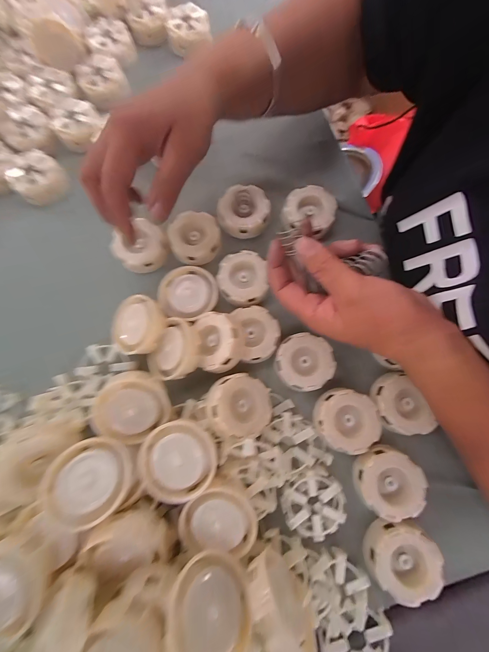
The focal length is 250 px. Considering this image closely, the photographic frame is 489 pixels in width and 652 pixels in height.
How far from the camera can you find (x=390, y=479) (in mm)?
246

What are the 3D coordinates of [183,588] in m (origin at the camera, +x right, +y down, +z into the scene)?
(-0.043, 0.185, 0.176)

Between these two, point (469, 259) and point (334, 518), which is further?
point (334, 518)

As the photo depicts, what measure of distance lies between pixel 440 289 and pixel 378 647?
0.315 m

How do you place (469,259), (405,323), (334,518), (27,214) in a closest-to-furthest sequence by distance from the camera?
(405,323) < (469,259) < (334,518) < (27,214)

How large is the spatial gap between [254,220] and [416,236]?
0.171 metres

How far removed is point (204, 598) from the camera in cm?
17.8

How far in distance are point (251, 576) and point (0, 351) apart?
0.384 metres

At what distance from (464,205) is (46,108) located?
50.0 centimetres

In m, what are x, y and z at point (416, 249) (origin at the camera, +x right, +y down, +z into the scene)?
(0.168, -0.075, 0.243)

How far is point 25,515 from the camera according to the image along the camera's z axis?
0.206 meters

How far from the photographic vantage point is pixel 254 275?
29.0cm

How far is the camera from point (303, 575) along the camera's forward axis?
8.76 inches

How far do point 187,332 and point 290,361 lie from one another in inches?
4.50

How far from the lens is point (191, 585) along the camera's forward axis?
17.9 cm

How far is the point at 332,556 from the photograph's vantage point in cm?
23.5

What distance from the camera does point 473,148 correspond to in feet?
0.651

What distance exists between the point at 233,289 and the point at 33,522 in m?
0.272

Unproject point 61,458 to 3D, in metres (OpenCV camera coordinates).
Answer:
(-0.152, 0.111, 0.208)

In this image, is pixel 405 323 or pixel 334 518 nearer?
pixel 405 323

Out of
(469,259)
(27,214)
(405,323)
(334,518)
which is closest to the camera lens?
(405,323)

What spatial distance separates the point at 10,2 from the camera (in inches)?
14.38
